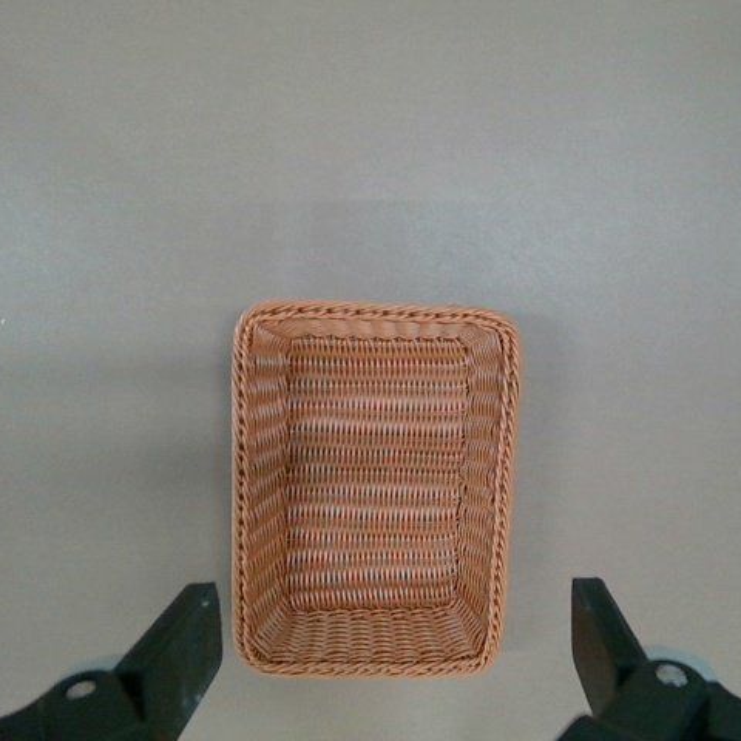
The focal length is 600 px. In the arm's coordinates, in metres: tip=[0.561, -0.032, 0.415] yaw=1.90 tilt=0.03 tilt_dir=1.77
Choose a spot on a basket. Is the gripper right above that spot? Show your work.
Basket: at (375, 409)
Spot straight below the gripper: (406, 384)
Error right in the picture: about -0.030 m
Error up in the picture: about -0.025 m
Picture right, in the arm's axes = (cos(yaw), sin(yaw)) = (cos(1.90), sin(1.90)) = (-0.323, 0.946)
Picture up, in the arm's axes = (-sin(yaw), cos(yaw)) = (-0.946, -0.323)
Move = error right * picture right + error up * picture up = -0.030 * (-0.323, 0.946) + (-0.025) * (-0.946, -0.323) = (0.033, -0.020) m
New position = tip + move = (0.561, -0.032) + (0.033, -0.020) = (0.594, -0.052) m
Distance to move = sqrt(0.033^2 + (-0.020)^2) = 0.039 m
Lined up (within 0.02 m)? 0.039 >= 0.02, so no
